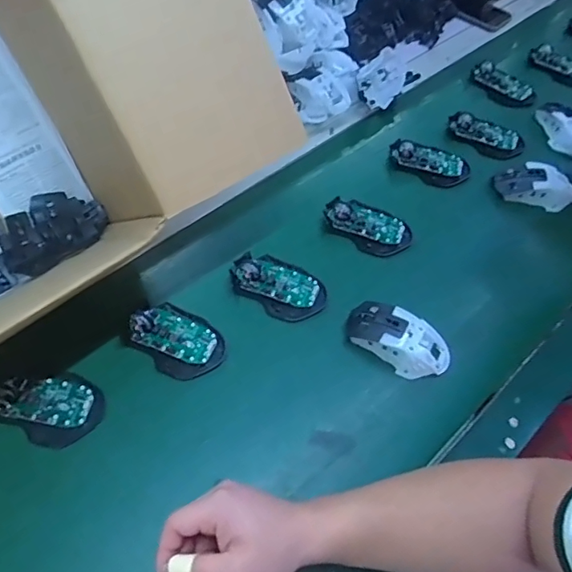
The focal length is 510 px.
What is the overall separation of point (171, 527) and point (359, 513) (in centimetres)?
15.3

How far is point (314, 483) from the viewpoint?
490 millimetres

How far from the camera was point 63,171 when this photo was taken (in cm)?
59.7

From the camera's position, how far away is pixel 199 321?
0.574 m

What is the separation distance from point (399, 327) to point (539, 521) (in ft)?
0.709

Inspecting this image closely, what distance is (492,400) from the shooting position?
55.6 cm

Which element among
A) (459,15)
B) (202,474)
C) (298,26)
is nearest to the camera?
(202,474)

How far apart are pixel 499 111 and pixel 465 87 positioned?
91 millimetres

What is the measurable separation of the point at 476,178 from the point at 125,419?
0.553m

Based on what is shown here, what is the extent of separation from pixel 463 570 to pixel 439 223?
47.2 cm

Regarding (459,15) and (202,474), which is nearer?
(202,474)

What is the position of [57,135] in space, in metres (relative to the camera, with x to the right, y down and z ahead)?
(-0.269, -0.178, 0.586)

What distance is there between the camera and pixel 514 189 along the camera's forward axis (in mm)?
696

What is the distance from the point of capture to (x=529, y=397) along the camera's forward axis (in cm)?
55.1

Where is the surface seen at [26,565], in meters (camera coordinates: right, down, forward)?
(-0.225, 0.242, 0.431)

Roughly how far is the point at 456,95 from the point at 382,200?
26.1 centimetres

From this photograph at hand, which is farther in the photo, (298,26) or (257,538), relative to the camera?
(298,26)

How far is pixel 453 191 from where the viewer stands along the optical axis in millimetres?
721

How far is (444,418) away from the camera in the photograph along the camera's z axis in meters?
0.572

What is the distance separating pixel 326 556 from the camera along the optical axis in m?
0.408

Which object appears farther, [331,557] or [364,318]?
[364,318]

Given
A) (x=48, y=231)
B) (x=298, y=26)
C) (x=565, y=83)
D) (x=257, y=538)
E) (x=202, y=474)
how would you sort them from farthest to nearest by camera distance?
(x=565, y=83) → (x=298, y=26) → (x=48, y=231) → (x=202, y=474) → (x=257, y=538)

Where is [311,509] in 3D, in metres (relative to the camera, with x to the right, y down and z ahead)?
(0.021, 0.186, 0.424)
